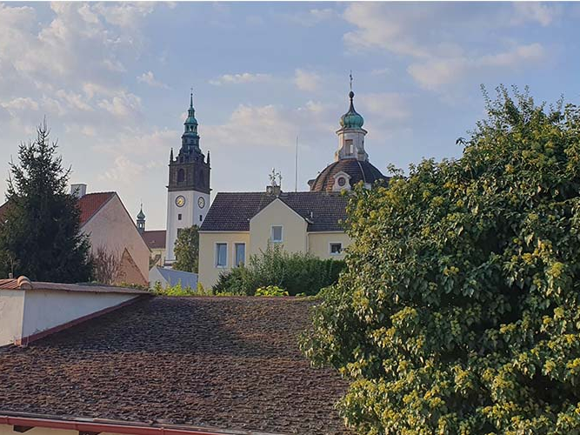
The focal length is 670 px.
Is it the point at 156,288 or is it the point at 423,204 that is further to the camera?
the point at 156,288

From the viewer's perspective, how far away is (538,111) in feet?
37.0

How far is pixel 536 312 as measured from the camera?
5616mm

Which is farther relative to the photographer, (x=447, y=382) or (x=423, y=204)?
(x=423, y=204)

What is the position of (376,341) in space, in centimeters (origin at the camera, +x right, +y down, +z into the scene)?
(84, 120, 648)

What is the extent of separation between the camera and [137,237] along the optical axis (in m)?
33.0

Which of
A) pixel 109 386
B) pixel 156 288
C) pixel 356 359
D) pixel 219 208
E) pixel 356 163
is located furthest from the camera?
pixel 356 163

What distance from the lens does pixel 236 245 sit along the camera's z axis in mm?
34835

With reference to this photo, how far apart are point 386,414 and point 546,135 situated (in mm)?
3051

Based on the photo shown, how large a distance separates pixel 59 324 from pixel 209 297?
3709 mm

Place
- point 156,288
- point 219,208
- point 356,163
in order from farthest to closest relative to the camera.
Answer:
point 356,163 > point 219,208 > point 156,288

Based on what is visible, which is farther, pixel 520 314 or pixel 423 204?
pixel 423 204

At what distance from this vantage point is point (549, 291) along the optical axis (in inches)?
210

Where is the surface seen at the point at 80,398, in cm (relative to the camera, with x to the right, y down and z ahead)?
(-263, 227, 837)

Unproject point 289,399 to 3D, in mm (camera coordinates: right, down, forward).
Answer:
(-11, 2237, 8203)

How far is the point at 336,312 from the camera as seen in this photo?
6869 mm

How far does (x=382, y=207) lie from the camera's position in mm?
7159

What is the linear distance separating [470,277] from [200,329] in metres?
7.10

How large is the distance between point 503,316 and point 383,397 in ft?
4.27

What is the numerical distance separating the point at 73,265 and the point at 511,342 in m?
17.7

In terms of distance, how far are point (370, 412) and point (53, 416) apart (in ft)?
12.5

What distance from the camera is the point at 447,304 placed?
19.9ft

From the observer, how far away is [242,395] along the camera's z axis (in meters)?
8.41
